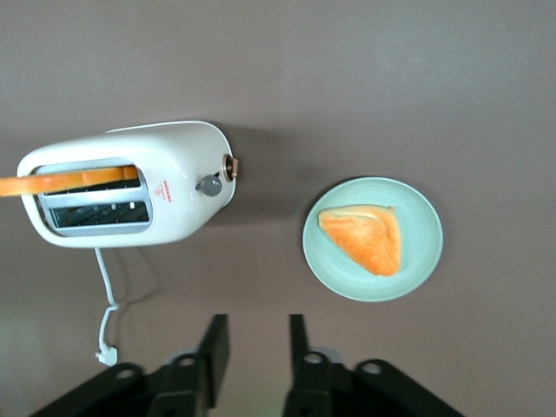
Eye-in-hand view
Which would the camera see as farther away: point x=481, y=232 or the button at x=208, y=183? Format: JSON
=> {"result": "point x=481, y=232"}
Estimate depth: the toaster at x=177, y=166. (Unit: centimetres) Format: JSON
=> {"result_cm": 35.7}
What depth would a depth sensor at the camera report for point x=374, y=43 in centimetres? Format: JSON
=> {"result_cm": 43.0}
